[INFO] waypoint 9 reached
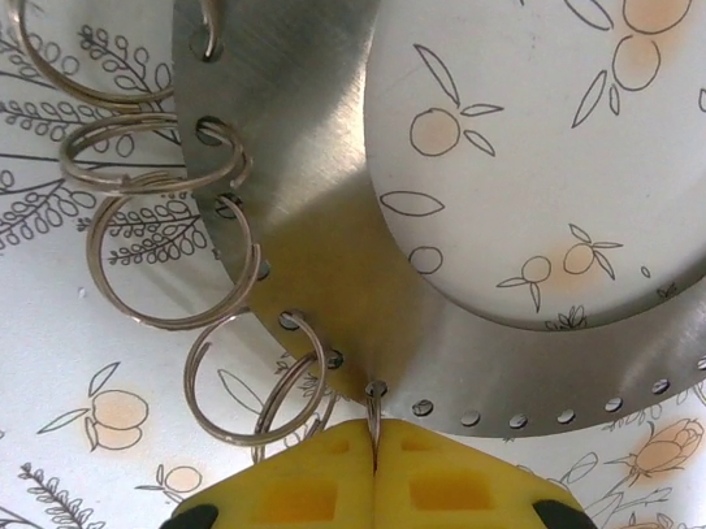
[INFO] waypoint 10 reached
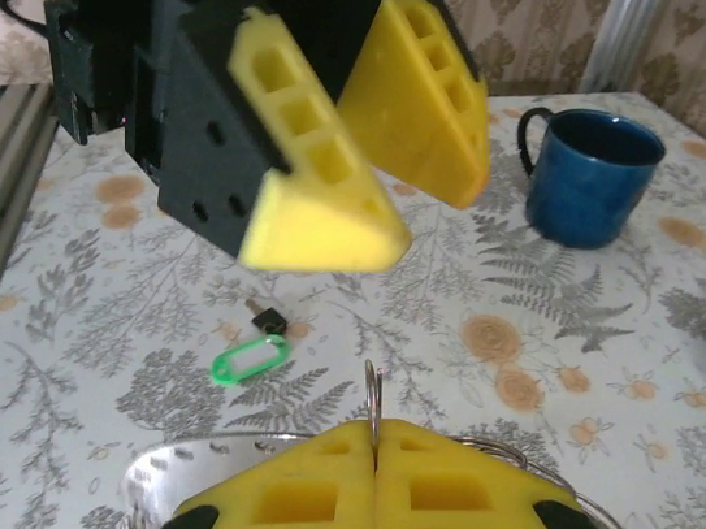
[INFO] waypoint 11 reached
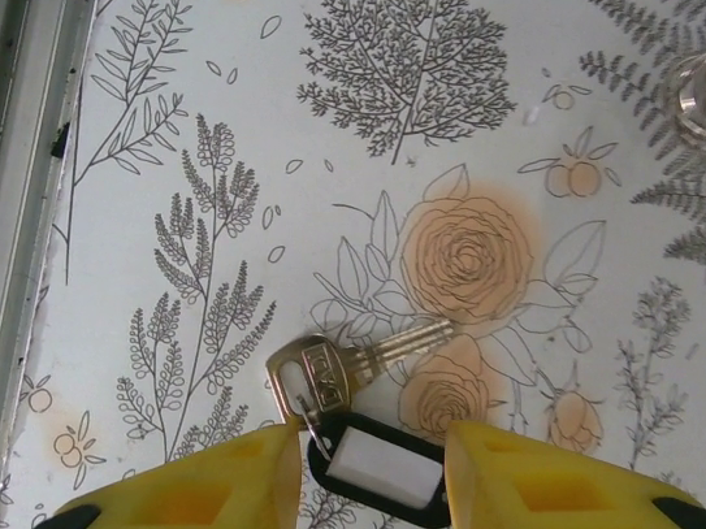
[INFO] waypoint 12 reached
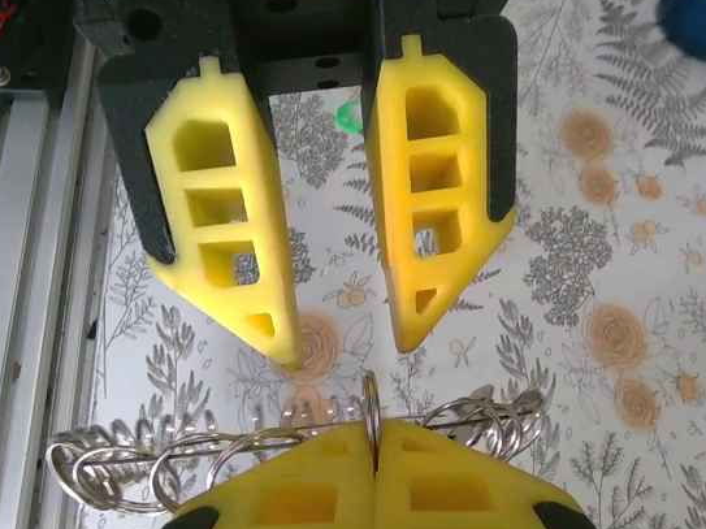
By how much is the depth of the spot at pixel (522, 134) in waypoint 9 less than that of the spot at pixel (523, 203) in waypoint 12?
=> 10.0 inches
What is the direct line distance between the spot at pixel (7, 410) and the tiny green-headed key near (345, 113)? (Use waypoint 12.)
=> about 10.3 inches
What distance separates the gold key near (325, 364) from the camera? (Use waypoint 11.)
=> about 5.4 inches
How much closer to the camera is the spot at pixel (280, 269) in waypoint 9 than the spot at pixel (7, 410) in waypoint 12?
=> 7.3 inches
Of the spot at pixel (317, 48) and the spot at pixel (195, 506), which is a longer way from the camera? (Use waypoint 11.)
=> the spot at pixel (317, 48)
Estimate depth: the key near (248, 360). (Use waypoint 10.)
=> about 12.4 inches
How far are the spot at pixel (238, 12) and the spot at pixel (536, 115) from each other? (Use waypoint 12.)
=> about 12.1 inches
